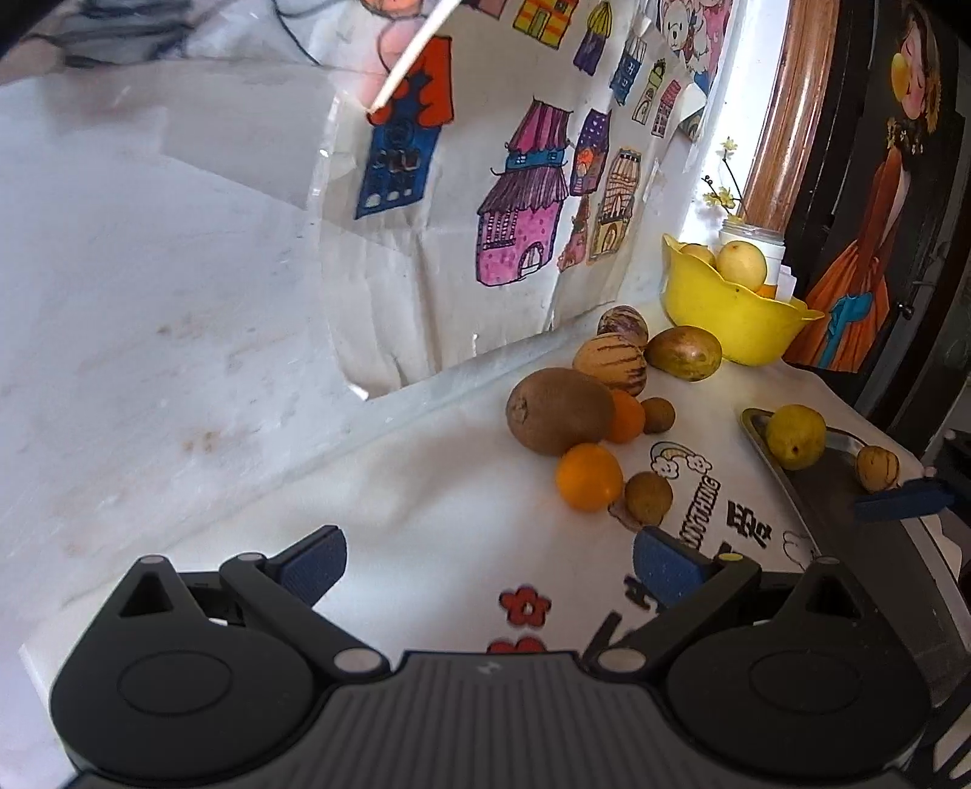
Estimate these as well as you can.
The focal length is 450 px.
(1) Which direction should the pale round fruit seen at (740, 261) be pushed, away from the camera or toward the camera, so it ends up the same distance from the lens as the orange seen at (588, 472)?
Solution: toward the camera
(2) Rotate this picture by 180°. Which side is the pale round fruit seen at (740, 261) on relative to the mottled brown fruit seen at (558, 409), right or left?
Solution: left
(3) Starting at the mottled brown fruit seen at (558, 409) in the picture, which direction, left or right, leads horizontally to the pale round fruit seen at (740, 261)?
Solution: right
